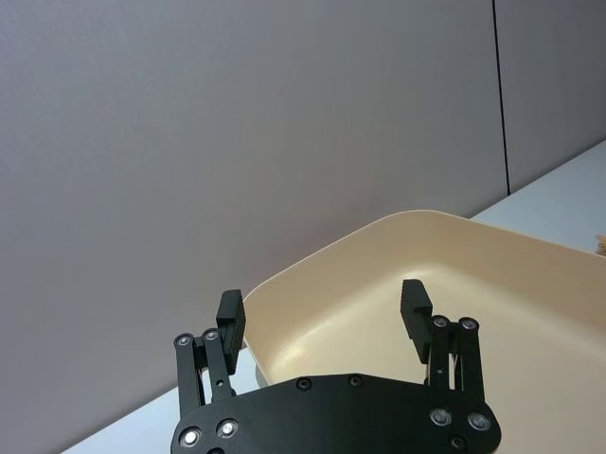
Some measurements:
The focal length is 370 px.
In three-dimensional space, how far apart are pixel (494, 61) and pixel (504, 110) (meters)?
0.071 meters
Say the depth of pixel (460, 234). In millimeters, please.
383 millimeters
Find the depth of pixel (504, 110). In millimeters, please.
525 millimeters
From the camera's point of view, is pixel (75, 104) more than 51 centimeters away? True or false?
false
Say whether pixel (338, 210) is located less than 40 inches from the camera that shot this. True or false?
true
